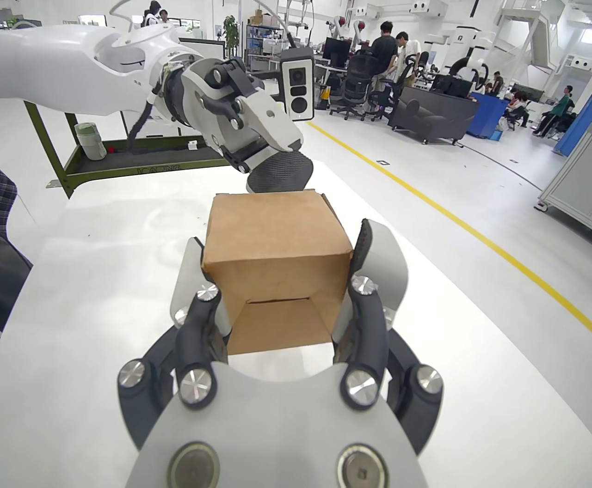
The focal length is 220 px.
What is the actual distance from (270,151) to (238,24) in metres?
7.05

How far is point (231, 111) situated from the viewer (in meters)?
0.16

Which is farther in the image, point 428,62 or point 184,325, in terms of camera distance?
point 428,62

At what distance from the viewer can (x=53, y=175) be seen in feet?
5.82

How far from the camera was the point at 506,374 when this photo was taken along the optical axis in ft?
0.77

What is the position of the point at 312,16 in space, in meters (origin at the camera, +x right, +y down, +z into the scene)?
(0.646, -5.488, 5.229)

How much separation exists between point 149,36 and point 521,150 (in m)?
6.87

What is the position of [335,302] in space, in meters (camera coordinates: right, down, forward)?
(0.025, 0.036, 0.116)

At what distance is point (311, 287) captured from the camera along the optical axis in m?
0.11

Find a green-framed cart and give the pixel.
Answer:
[139,162]

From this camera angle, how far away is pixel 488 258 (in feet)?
5.11

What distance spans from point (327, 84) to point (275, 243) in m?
5.27

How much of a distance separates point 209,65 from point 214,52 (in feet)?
5.80

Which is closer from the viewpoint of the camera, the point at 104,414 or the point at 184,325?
the point at 184,325

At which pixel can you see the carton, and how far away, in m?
(277, 240), 0.112 m

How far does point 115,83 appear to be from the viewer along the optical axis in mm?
215

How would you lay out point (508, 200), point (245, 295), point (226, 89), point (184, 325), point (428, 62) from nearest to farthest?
1. point (184, 325)
2. point (245, 295)
3. point (226, 89)
4. point (508, 200)
5. point (428, 62)

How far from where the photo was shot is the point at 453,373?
0.24 m

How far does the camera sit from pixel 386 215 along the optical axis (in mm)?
1842
